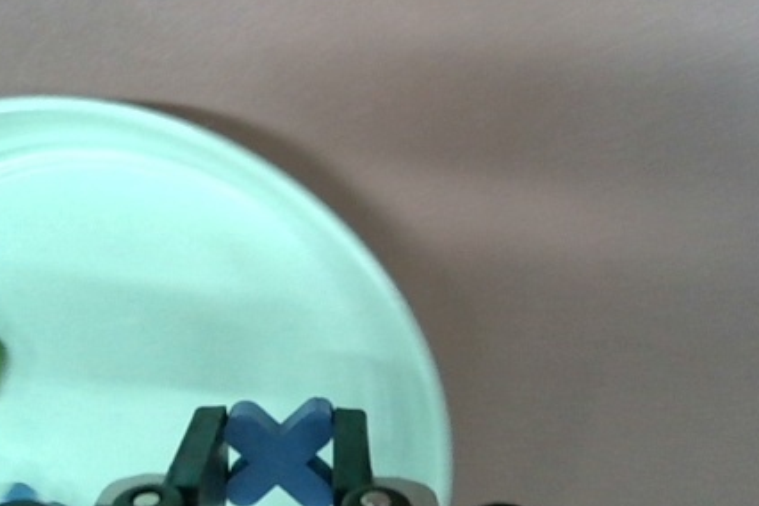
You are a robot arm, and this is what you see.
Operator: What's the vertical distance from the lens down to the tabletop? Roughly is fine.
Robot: 19 centimetres
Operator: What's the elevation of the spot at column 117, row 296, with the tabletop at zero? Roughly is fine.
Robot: 0 centimetres
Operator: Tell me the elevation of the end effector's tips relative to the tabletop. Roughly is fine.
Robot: 5 centimetres
